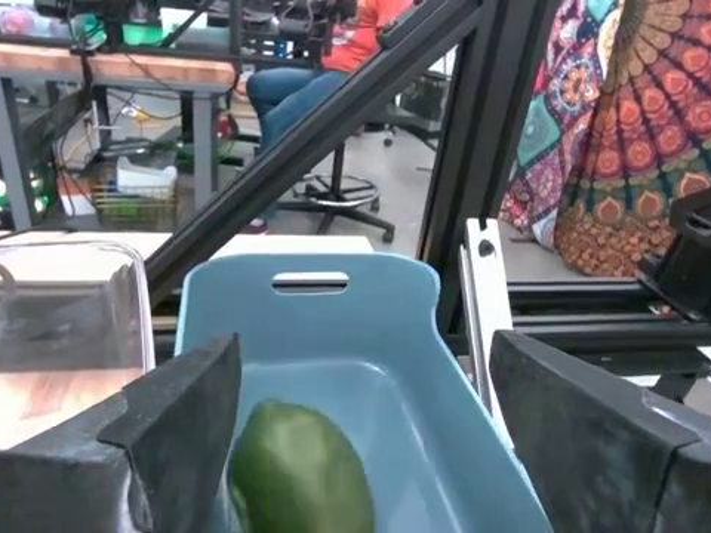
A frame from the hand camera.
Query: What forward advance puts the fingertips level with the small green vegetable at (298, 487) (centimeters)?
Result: 2.7
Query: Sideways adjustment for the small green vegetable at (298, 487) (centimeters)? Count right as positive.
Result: -1.8
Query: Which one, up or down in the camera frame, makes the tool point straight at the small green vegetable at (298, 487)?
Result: down
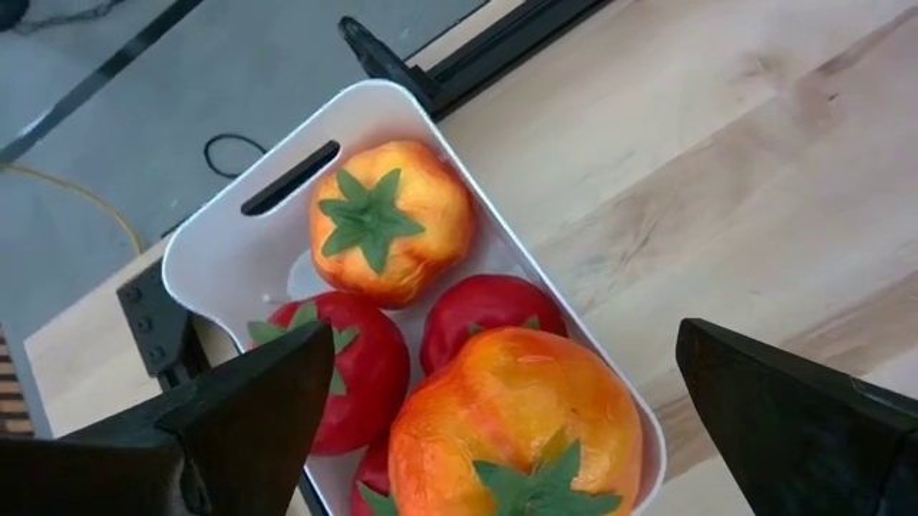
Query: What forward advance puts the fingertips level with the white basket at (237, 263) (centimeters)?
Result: 12.3
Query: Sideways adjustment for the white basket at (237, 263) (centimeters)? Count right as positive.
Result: -12.5
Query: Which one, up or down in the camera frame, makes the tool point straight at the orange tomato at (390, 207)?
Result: up
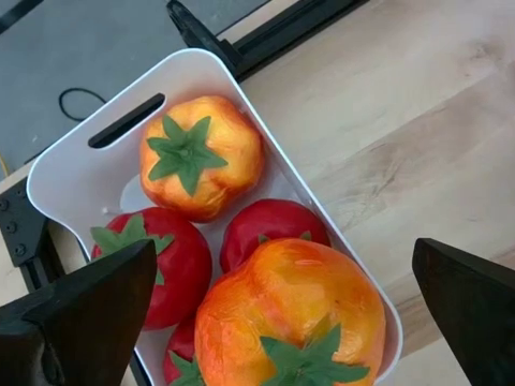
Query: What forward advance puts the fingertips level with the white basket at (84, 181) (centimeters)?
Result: 12.3
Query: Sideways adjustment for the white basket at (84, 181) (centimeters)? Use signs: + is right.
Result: -12.3
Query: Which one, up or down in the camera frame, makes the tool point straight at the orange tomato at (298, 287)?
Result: down
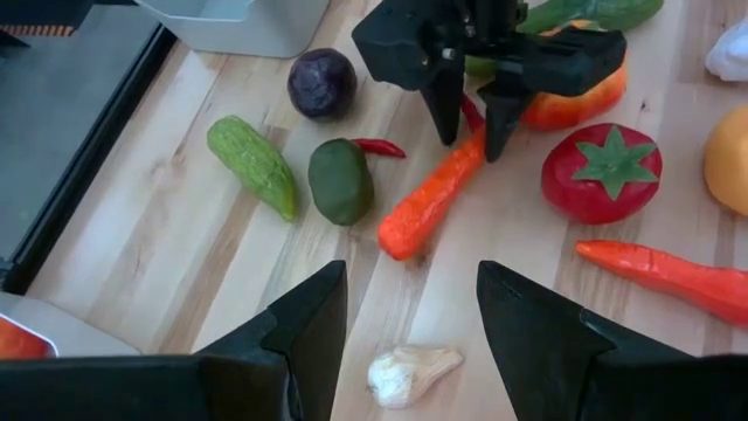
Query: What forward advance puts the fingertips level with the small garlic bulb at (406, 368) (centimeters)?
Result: 9.7
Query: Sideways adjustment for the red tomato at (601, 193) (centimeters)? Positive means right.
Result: 12.5
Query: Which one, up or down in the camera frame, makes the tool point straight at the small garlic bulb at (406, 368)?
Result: down
